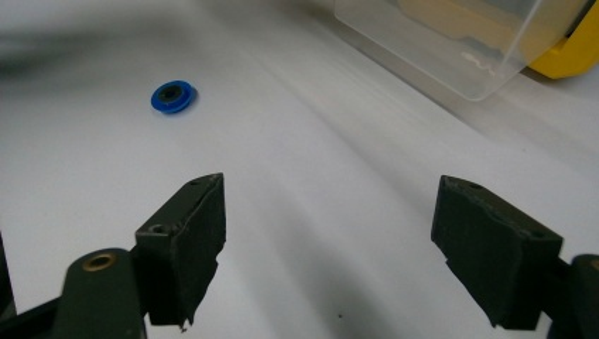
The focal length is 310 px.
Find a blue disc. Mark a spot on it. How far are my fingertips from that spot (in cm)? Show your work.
Where the fingertips would meet: at (323, 187), depth ≈ 11.2 cm
Blue disc: at (173, 95), depth ≈ 21.4 cm
Forward = object depth - fingertip depth = 21.4 - 11.2 = 10.2 cm
Right of the fingertips ≈ -9.7 cm
Down from the fingertips ≈ -5.8 cm
Straight-line distance = sqrt(forward^2 + right^2 + down^2) = sqrt(10.2^2 + (-9.7)^2 + (-5.8)^2) = 15.2 cm
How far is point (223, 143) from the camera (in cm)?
19.5
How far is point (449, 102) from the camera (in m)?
0.191
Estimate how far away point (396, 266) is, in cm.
14.4
